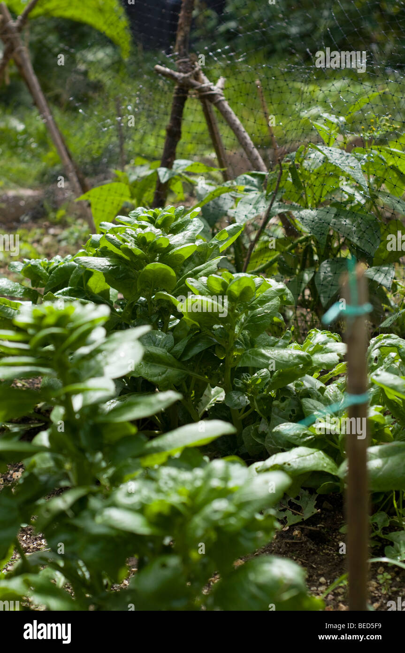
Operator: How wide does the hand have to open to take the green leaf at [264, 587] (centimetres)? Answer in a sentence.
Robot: In reality, the green leaf at [264, 587] is 5.3 cm wide.
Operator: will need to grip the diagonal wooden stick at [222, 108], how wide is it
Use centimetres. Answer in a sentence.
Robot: The real-world width of the diagonal wooden stick at [222, 108] is close to 2.6 cm.
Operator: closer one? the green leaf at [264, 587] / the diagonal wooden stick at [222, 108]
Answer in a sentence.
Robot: Of the green leaf at [264, 587] and the diagonal wooden stick at [222, 108], the camera is closer to the green leaf.
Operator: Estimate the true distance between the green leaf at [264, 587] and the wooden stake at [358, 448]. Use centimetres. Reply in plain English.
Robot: Straight-line distance, the green leaf at [264, 587] to the wooden stake at [358, 448]: 16.2 cm.
